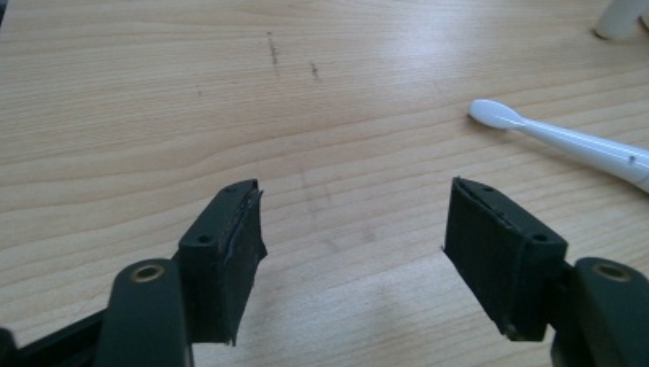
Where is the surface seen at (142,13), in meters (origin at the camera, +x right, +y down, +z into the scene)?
(-0.113, -0.105, 0.214)

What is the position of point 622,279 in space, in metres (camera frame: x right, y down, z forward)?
(0.053, 0.017, 0.062)

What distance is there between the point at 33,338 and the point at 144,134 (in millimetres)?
92

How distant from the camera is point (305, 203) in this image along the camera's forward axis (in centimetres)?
15.3

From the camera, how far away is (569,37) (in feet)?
0.751

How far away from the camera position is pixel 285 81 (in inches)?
7.53

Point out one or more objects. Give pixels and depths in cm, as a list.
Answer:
- toothbrush (572, 142): 16.4 cm

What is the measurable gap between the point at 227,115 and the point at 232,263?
0.117 metres

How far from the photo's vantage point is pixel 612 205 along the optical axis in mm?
163

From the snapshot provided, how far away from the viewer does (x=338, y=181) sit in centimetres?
16.0

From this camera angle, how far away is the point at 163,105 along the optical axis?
0.177 metres

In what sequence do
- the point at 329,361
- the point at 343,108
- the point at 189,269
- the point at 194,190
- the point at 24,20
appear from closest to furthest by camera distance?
1. the point at 189,269
2. the point at 329,361
3. the point at 194,190
4. the point at 343,108
5. the point at 24,20

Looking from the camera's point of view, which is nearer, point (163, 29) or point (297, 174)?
point (297, 174)

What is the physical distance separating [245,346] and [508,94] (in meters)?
0.186

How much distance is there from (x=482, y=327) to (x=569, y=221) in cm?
6.8

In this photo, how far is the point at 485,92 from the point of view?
0.197 meters

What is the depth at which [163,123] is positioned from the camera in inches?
6.74
